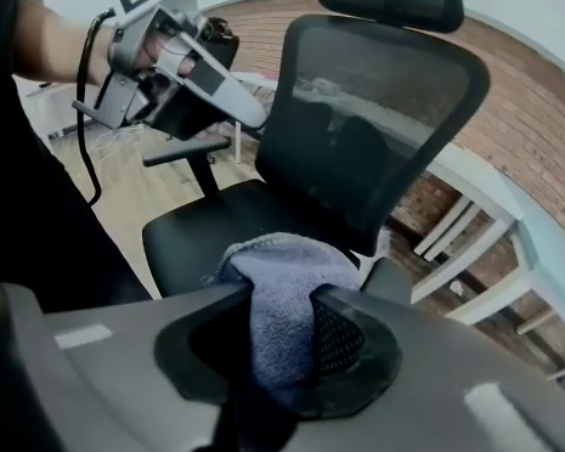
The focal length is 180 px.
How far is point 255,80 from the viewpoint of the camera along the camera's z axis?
0.796 metres

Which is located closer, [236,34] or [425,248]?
[425,248]

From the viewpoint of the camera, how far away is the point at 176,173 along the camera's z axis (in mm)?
1296

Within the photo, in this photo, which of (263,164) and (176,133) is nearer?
(176,133)

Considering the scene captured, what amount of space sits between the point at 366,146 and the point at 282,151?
0.797 ft

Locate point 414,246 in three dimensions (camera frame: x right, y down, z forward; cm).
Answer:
(93.8, 17.2, 116.3)

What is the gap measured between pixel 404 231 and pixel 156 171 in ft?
6.385

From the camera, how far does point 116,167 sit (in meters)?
1.226

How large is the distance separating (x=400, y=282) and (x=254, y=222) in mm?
399

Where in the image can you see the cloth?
[280,306]

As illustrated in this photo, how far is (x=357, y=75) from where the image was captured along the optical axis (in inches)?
12.03

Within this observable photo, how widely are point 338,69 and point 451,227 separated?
111.0 cm

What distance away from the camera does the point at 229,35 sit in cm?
80.2

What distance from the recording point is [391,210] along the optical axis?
0.373 metres

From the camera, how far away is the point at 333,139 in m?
0.398

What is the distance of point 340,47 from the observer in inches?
11.73

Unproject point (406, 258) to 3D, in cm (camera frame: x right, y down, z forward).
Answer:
(81.3, 23.7, 109.9)

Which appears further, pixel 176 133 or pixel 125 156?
pixel 125 156
